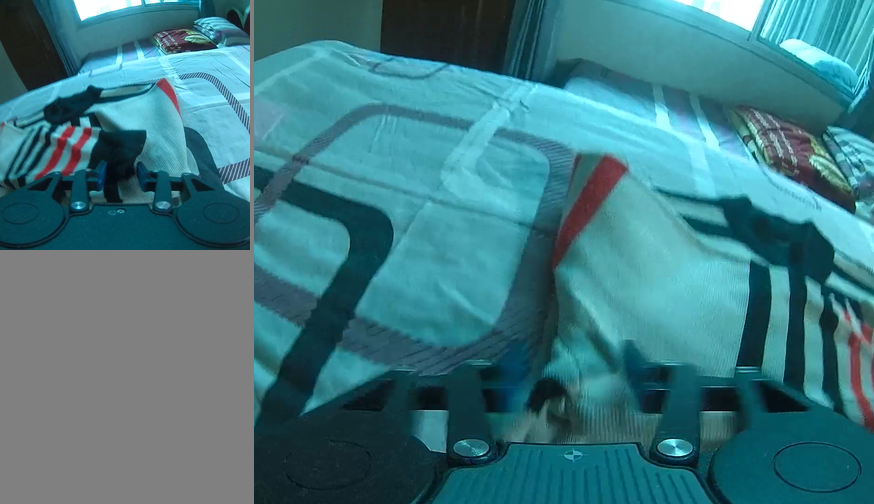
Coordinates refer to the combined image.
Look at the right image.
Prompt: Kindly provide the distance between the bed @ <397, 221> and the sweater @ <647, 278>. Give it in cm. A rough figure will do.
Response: 17 cm.

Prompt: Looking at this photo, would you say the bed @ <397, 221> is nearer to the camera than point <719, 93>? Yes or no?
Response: Yes.

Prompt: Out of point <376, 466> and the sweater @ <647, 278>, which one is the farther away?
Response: The sweater @ <647, 278>.

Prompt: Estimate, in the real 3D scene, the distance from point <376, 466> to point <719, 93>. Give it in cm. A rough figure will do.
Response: 199 cm.

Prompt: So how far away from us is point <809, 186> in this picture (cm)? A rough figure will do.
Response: 111 cm.

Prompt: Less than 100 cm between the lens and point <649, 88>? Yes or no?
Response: No.

